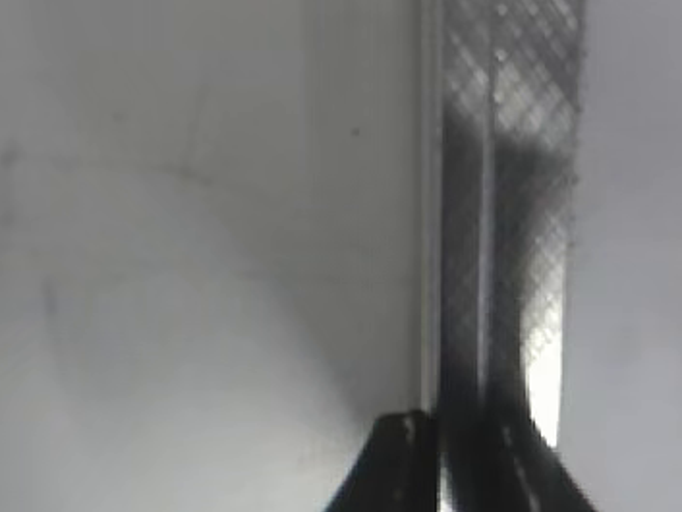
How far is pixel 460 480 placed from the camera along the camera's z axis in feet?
0.40

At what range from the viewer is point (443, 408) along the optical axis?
0.401 ft

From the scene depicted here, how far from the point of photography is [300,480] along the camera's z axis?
131mm

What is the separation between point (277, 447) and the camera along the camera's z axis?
0.13 meters

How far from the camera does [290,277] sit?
12.3cm
